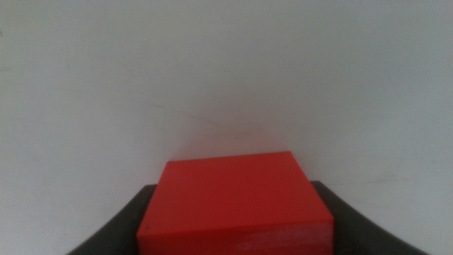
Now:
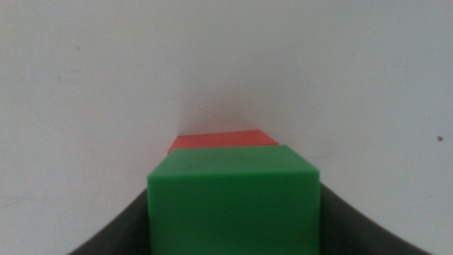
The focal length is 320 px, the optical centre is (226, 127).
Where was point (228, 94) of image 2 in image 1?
[243, 96]
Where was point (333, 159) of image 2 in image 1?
[394, 183]
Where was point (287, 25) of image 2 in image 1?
out of view
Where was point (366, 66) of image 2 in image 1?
out of view
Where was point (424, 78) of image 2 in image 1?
out of view
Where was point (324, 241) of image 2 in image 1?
on the gripper
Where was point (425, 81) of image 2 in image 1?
out of view
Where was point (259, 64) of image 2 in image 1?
[291, 48]
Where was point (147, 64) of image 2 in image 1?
[114, 54]
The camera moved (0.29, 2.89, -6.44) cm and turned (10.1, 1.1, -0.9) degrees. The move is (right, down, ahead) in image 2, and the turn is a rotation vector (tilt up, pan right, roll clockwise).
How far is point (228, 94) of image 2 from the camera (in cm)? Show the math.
In image 1: (243, 96)
Lens distortion: small
With the camera's turn undone = (243, 96) rotated by (-10.1, -1.1, 0.9) degrees = (237, 153)
Disparity in y = 153 − 94 = 59 px
Pixels from centre = 153 − 127 = 26 px
Depth = (focal length × move down − pixels from centre × move ahead) / disparity = (320 × 2.89 − 26 × (-6.44)) / 59 = (924.8 − (-167.44)) / 59 = 1092.24 / 59 = 18.5 cm
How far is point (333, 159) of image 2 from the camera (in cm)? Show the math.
In image 1: (394, 183)
Lens distortion: small
With the camera's turn undone = (394, 183) rotated by (-10.1, -1.1, 0.9) degrees = (393, 245)
Disparity in y = 245 − 159 = 86 px
Pixels from centre = 245 − 127 = 118 px
Depth = (focal length × move down − pixels from centre × move ahead) / disparity = (320 × 2.89 − 118 × (-6.44)) / 86 = (924.8 − (-759.92)) / 86 = 1684.72 / 86 = 19.6 cm
